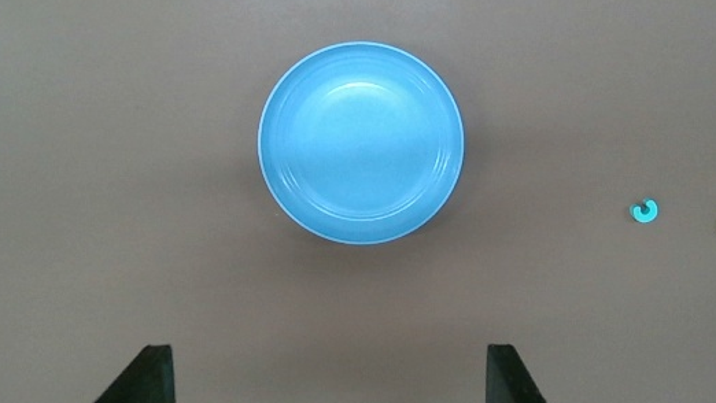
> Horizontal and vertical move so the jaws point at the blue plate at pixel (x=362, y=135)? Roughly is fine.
0.01 meters right, 0.05 meters up.
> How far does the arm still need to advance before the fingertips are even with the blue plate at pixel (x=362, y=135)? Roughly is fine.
0.36 meters.
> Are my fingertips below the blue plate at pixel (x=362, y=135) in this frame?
Yes.
